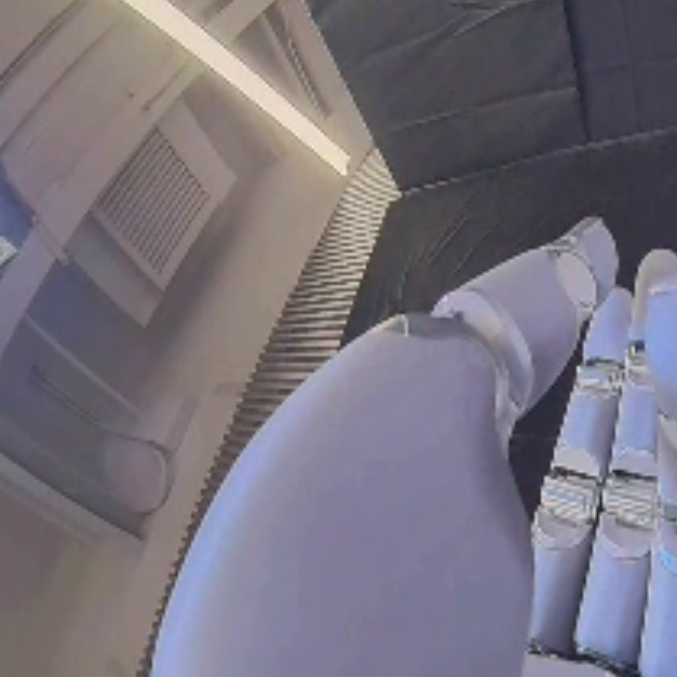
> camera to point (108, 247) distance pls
1.73 m
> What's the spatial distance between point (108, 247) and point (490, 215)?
1.46 m
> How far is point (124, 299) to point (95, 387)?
0.29 m
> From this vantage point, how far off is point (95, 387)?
1.65 m
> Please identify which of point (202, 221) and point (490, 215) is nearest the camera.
point (490, 215)
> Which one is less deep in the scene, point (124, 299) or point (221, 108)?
point (124, 299)
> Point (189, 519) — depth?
1.59 m
